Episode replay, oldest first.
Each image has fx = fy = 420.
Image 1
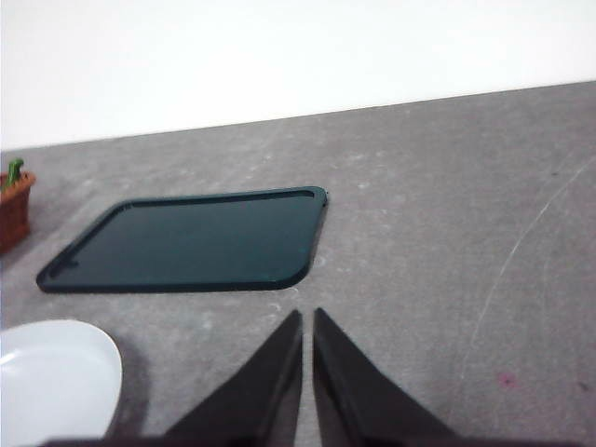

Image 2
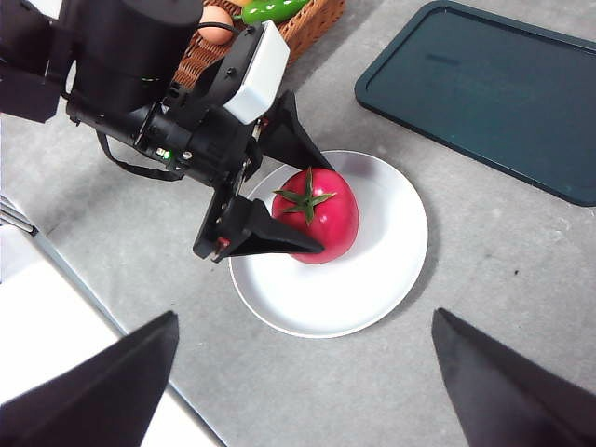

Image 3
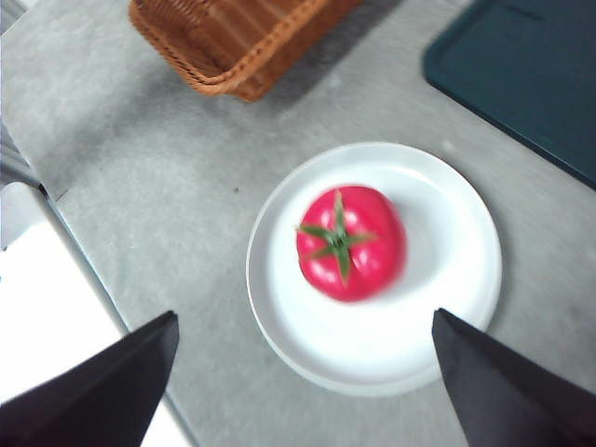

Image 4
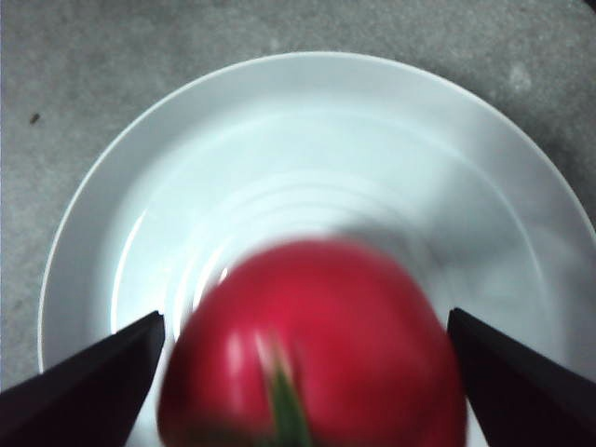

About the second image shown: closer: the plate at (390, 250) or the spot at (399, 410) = the spot at (399, 410)
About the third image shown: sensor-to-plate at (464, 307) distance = 28.6 cm
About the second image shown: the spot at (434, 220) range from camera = 37.8 cm
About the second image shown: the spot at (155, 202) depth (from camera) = 48.3 cm
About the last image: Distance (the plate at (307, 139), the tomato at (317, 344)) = 8.7 cm
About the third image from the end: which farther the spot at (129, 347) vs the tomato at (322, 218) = the tomato at (322, 218)
